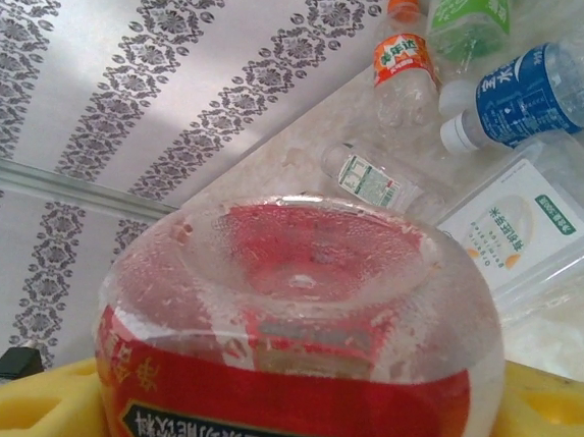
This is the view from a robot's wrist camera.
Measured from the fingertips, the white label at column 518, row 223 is 205mm away.
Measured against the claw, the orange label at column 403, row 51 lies right.
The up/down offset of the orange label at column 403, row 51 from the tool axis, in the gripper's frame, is 52mm up.
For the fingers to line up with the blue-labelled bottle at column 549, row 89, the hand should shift 157mm right.
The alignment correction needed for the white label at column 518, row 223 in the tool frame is 139mm right and 35mm down.
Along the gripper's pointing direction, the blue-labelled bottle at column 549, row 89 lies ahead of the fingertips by 179mm.
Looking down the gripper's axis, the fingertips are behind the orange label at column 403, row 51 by 312mm.
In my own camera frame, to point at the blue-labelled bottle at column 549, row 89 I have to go up.
